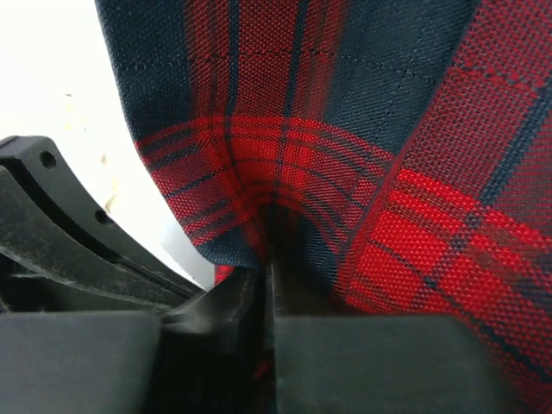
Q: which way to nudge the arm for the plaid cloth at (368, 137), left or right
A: right
